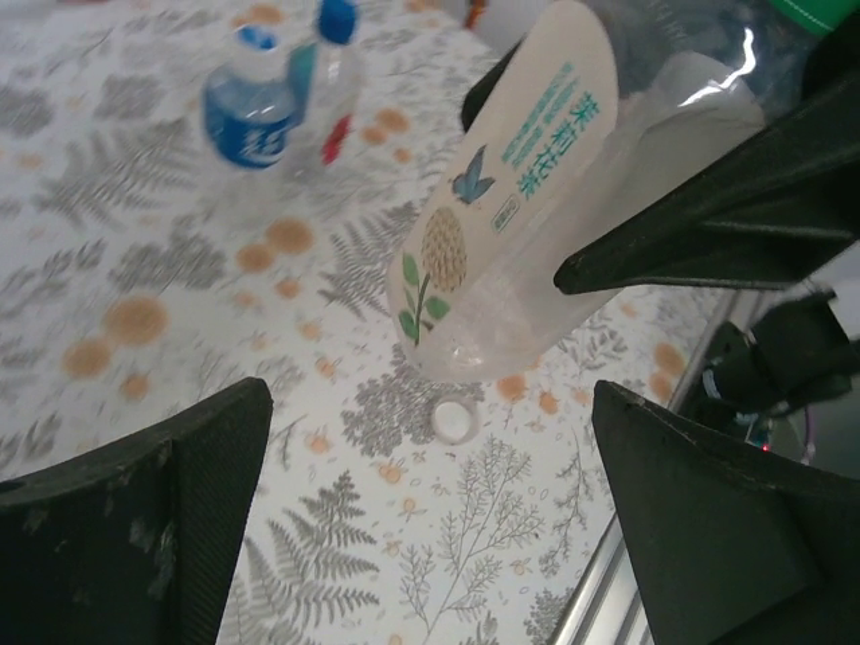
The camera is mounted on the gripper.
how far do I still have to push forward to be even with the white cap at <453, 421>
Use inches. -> 5.4 inches.
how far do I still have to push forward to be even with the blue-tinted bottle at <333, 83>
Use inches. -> 13.9 inches.
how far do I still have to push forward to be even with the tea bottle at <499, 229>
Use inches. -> 1.4 inches.
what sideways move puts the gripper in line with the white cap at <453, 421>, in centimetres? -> Right by 2.0 centimetres.
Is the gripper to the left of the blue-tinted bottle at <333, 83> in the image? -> Nope.
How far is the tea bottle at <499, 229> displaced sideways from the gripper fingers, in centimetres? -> Right by 1.9 centimetres.
